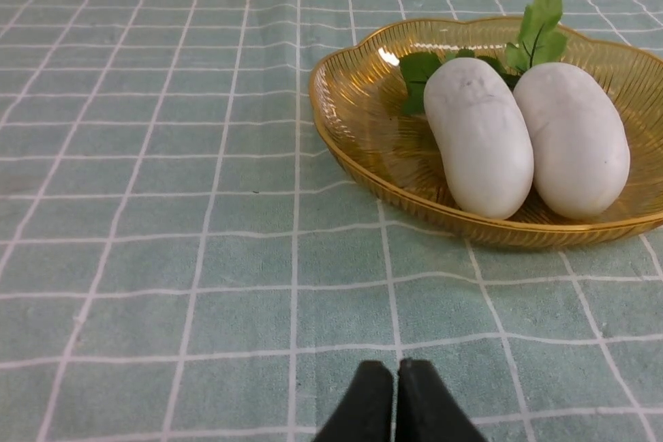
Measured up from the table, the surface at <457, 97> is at 2 inches.
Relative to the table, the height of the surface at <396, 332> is 0 inches.
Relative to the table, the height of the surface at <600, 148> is 2 inches.
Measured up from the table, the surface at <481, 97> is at 2 inches.
